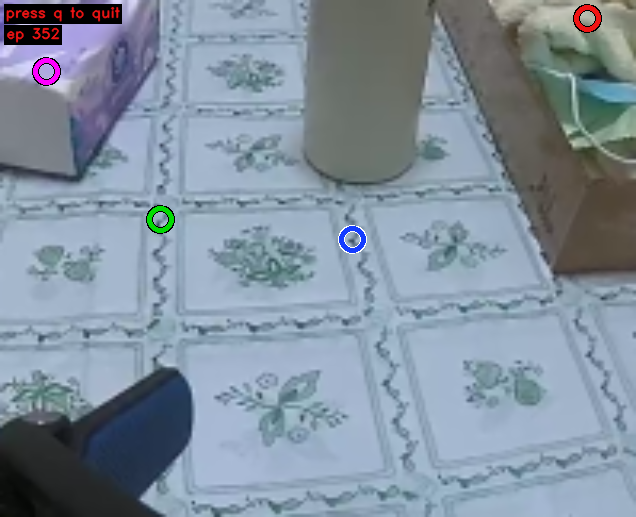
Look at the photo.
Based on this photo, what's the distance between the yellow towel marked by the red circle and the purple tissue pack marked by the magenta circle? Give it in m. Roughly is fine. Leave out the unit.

0.33

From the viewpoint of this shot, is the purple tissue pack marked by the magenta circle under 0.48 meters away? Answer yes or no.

yes

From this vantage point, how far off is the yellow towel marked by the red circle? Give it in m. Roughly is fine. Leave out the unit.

0.42

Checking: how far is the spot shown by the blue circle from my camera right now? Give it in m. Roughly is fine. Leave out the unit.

0.37

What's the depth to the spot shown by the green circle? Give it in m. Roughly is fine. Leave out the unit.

0.37

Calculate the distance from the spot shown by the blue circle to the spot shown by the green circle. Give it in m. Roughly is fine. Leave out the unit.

0.10

